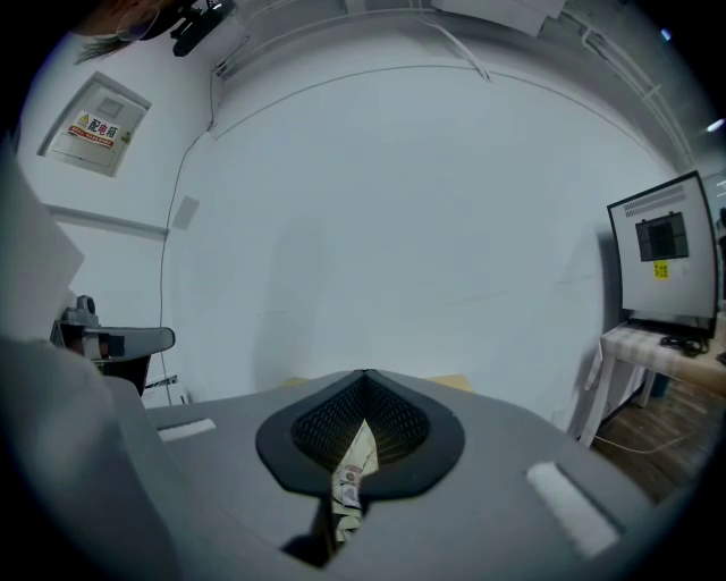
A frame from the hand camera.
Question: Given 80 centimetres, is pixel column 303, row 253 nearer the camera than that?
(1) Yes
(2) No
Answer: 1

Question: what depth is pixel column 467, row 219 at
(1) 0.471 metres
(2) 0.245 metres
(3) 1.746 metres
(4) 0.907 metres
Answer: 1

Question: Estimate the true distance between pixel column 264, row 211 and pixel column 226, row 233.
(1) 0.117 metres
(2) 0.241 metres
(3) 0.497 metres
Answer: 2

